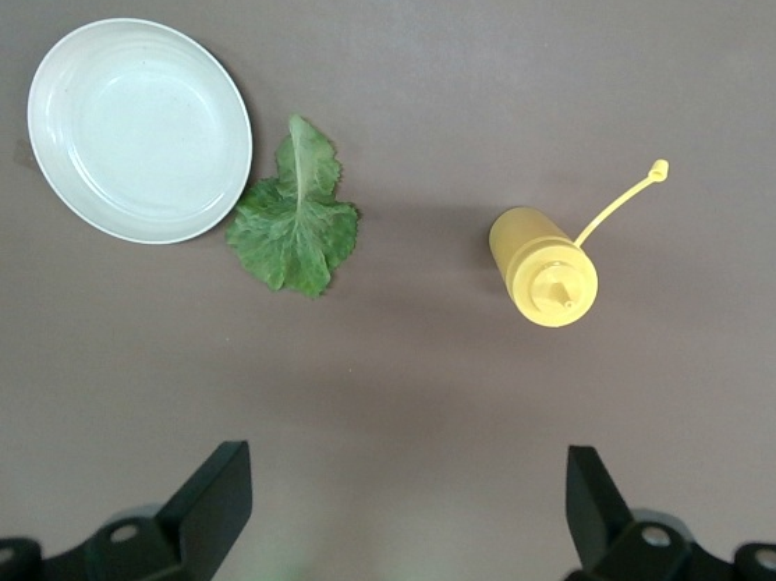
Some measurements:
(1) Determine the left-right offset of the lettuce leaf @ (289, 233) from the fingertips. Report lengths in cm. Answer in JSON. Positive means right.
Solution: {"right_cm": -13.9}
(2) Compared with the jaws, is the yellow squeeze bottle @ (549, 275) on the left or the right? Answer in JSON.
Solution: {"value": "right"}
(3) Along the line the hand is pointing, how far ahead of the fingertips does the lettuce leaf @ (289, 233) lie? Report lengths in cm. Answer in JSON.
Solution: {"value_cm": 36.3}
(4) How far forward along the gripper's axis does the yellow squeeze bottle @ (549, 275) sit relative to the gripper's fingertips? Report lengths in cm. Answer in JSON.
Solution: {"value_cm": 21.6}
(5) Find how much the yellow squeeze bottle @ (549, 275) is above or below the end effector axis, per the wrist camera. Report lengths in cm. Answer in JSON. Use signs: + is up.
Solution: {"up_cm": 2.6}
